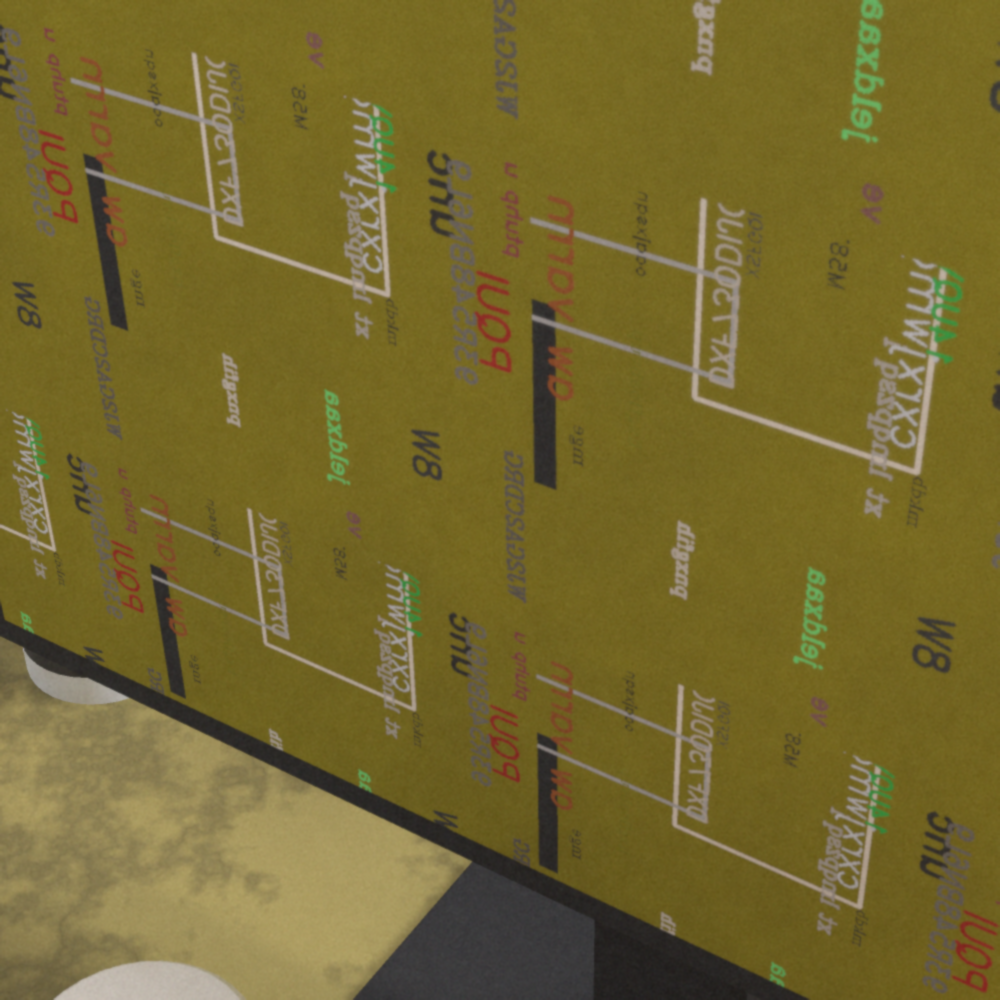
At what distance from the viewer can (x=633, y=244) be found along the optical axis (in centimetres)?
47.8

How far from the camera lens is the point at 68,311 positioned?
615 millimetres

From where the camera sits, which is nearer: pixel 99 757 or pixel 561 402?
pixel 561 402

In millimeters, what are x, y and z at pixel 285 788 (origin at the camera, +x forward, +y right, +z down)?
(802, -85, 114)

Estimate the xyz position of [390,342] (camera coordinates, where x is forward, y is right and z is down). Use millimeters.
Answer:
(543, -29, -42)

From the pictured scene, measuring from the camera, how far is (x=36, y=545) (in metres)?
0.696

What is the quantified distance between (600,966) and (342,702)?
122 mm

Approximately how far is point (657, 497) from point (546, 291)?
0.200ft

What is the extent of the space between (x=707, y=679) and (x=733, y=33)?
186mm

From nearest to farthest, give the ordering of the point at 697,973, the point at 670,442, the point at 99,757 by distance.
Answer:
1. the point at 670,442
2. the point at 697,973
3. the point at 99,757

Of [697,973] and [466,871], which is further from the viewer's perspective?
[466,871]

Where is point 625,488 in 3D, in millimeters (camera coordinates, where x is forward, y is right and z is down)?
(523, 32, -3)

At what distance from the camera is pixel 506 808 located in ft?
2.053

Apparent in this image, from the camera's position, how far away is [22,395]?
0.653 m

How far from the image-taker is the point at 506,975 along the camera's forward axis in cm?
71.3

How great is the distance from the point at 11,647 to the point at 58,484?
22.4 centimetres

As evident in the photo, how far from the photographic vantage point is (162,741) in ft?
2.704

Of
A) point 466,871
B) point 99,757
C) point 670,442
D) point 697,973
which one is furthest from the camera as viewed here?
point 99,757

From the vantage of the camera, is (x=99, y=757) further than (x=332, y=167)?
Yes

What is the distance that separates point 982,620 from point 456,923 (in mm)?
310

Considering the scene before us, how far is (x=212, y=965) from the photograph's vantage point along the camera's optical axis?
732mm

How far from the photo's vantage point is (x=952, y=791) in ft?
1.691

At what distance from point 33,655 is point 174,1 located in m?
0.389
